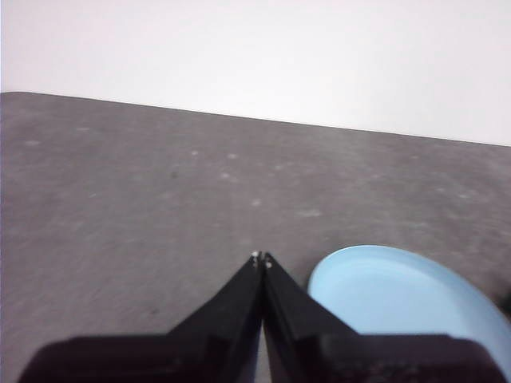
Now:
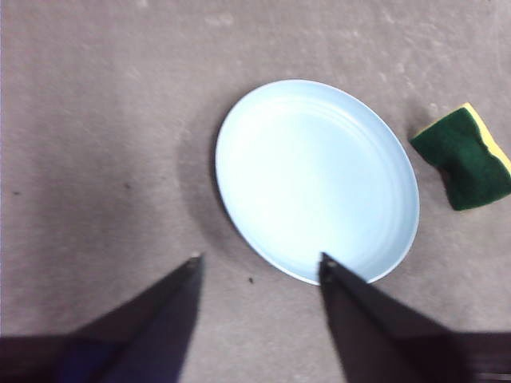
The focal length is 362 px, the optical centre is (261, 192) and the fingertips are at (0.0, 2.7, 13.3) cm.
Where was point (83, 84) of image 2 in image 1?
[210, 247]
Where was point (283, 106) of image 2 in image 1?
[365, 265]
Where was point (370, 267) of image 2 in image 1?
out of view
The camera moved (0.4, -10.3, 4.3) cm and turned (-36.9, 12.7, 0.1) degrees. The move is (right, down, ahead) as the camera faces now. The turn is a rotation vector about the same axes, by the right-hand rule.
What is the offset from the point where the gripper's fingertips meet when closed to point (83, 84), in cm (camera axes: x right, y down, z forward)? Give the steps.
Same point in image 1: (210, 247)
Lens distortion: small
Without the rotation = (210, 247) rotated by (36.9, -12.7, -0.1) degrees = (109, -8)
Disparity in y = -8 - 84 = -92 px
Pixels from centre = -8 - 192 = -200 px
Depth = (focal length * move down - pixels from centre * move ahead) / disparity = (362 * (-10.3) - (-200) * 4.3) / (-92) = (-3728.6 - (-860)) / (-92) = -2868.6 / (-92) = 31.2 cm
Right of the camera = (x - centre x) * depth / focal length = (83 - 261) * 31.2 / 362 = -15.3 cm
Down from the camera = (y - centre y) * depth / focal length = (84 - 192) * 31.2 / 362 = -9.3 cm
Offset = (right, down, depth) - fingertips = (-15.3, -9.3, 31.2) - (0.0, 2.7, 13.3) = (-15.3, -12.0, 17.9) cm
If I closed now, would that point be between the fingertips? no
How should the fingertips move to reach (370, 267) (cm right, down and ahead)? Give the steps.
Same point in image 1: out of view, so can't triangulate
Estimated depth ~ 30.9 cm
Right of the camera = (x - centre x) * depth / focal length = (370 - 261) * 30.9 / 362 = 9.3 cm
Down from the camera = (y - centre y) * depth / focal length = (267 - 192) * 30.9 / 362 = 6.4 cm
Offset = (right, down, depth) - fingertips = (9.3, 6.4, 30.9) - (0.0, 2.7, 13.3) = (9.3, 3.7, 17.6) cm
If I closed now, would that point be between the fingertips? no
